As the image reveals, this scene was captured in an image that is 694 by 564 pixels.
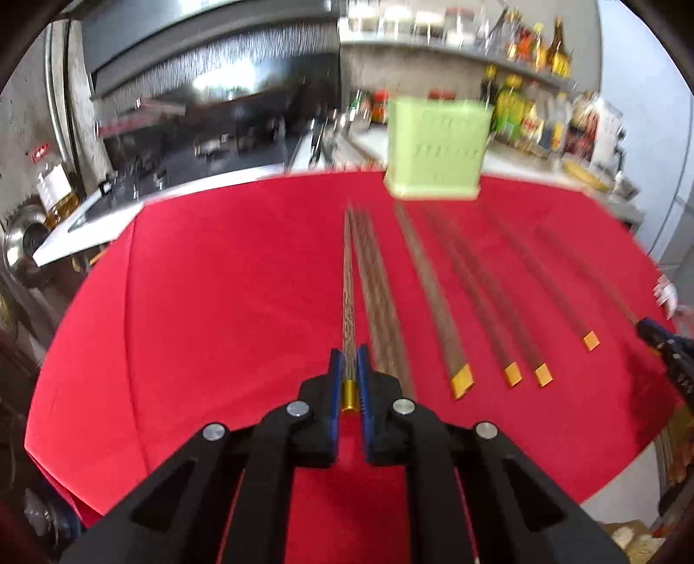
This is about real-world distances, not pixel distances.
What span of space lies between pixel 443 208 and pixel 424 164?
0.211 feet

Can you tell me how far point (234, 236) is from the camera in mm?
297

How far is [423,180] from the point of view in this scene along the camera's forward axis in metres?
0.336

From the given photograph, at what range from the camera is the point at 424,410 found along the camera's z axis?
7.5 cm

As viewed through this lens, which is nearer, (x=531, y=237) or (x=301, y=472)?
(x=301, y=472)

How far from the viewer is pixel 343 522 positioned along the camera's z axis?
11.1cm

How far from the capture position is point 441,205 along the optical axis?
0.331m

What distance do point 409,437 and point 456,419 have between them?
10.6cm

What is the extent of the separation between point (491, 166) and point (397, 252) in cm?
40.9

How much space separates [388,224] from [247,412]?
24.3 centimetres

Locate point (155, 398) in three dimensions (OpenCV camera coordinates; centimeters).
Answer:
(-15.1, 8.4, 16.0)

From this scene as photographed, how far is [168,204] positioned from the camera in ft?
1.280

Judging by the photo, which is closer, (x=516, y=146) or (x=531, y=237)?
(x=531, y=237)

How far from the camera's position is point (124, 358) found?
183mm

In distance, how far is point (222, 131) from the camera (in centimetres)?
45.7

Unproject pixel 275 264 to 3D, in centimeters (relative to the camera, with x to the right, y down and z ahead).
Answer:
(-7.0, -2.7, 25.8)

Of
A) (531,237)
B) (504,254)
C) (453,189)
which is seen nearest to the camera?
(504,254)

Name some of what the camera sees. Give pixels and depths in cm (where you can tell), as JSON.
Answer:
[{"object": "green perforated utensil holder", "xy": [436, 149], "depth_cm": 30.1}, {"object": "chopstick", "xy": [348, 295]}, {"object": "stove", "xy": [188, 151], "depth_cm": 65.3}, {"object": "red tablecloth", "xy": [208, 303], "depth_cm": 22.6}]
